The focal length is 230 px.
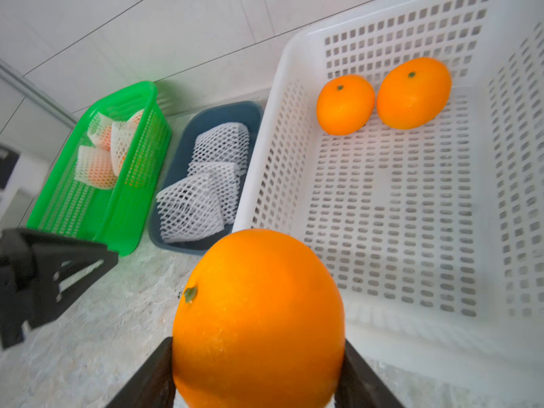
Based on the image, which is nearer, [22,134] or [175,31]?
[175,31]

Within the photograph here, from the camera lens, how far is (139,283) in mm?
390

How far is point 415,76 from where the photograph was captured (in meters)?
0.285

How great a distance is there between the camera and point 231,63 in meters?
0.458

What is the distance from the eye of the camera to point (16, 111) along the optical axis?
0.572 metres

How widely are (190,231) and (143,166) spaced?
197mm

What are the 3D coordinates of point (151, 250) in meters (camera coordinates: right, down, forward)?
(-0.230, 0.083, 0.412)

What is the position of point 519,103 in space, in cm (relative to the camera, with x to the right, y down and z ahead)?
(23.5, -8.9, 25.0)

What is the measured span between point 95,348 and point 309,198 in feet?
1.443

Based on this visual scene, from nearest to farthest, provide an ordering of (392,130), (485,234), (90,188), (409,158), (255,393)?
1. (255,393)
2. (485,234)
3. (409,158)
4. (392,130)
5. (90,188)

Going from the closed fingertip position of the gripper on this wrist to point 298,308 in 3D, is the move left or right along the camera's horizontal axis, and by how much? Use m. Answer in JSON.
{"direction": "right", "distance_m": 0.017}

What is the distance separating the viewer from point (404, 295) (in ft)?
0.828

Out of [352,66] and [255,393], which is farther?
[352,66]

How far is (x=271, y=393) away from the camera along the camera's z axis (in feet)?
0.220

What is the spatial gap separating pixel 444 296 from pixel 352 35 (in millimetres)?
315

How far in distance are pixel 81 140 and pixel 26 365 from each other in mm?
470

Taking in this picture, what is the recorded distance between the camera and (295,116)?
0.332 m

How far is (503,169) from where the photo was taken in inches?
9.80

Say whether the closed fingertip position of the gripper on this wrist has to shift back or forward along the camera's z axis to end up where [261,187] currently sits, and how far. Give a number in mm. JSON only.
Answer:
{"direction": "forward", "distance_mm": 171}

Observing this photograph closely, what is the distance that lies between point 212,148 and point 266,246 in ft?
1.104

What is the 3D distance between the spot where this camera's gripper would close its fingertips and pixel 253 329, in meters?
0.028

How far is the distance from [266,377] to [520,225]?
10.31 inches

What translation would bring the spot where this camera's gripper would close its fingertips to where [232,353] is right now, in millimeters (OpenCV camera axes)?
(-4, -12, -24)

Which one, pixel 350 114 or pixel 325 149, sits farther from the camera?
pixel 325 149

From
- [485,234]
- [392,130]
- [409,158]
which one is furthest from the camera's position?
[392,130]

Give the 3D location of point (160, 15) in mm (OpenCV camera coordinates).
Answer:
(-201, -314, 408)

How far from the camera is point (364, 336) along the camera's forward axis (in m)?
0.165
